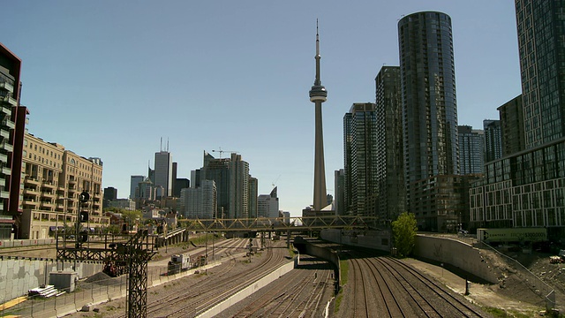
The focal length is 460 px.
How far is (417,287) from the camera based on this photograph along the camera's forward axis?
70.0m

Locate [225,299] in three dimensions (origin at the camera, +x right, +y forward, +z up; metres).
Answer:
(-7.01, 57.19, -17.33)

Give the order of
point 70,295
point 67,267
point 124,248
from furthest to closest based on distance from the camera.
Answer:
point 67,267 → point 70,295 → point 124,248

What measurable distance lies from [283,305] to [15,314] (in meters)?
32.6

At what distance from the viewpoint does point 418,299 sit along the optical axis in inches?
2397

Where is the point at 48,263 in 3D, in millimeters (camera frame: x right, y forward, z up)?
(-30460, 60625, -13646)

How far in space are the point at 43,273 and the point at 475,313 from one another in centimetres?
5161

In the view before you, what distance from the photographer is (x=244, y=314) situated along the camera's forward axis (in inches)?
2149

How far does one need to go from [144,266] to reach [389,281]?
4906cm

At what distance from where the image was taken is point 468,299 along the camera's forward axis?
59.9 m

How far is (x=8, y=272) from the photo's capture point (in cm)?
5178

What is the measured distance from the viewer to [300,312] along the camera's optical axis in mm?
58188

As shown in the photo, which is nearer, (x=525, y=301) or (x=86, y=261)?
(x=525, y=301)

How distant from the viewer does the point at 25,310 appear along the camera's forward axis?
43.5 metres

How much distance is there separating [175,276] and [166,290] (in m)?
10.6

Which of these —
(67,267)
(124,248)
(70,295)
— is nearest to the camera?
(124,248)

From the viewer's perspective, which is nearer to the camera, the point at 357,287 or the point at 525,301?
the point at 525,301

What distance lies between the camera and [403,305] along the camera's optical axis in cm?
5753

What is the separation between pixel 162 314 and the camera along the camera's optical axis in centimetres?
5006

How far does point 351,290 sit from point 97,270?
39.1 meters

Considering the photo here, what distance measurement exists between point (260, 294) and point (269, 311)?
1428 centimetres

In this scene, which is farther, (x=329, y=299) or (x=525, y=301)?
(x=329, y=299)

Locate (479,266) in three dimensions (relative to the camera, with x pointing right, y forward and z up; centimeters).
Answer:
(3253, 7662, -1768)
